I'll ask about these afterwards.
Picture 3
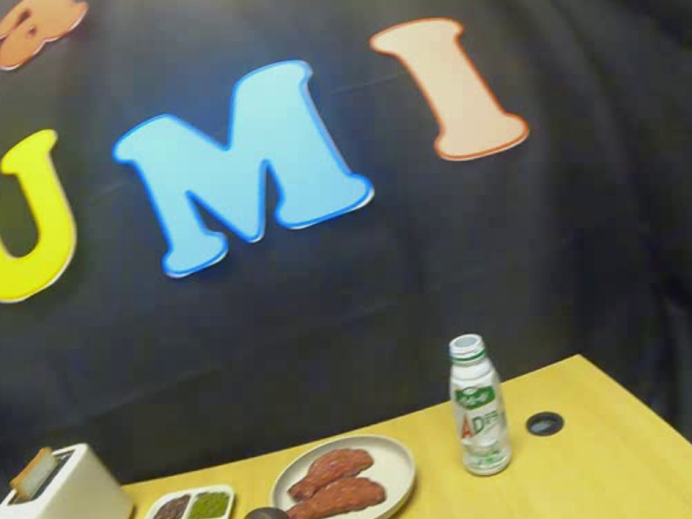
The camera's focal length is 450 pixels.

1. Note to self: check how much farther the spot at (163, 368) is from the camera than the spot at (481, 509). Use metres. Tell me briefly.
Looks like 0.265 meters.
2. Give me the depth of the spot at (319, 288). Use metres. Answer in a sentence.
The depth is 0.681 meters.
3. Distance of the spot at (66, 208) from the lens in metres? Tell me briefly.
0.630 meters or so.
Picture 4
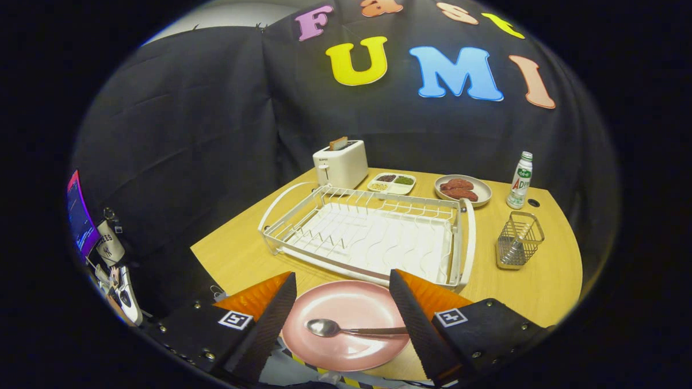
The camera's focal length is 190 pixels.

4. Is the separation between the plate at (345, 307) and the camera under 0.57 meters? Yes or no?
yes
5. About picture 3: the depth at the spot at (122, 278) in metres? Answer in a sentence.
The camera is 0.655 meters from the spot at (122, 278).
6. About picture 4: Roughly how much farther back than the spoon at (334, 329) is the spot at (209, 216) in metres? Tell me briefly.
Something like 0.615 meters.
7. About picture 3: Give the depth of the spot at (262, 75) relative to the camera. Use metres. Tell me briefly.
Somewhere near 0.622 meters.
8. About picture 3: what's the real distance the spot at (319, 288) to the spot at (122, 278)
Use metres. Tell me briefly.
Roughly 0.313 meters in a straight line.
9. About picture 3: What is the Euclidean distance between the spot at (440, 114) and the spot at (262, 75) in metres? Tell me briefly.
Just about 0.263 meters.
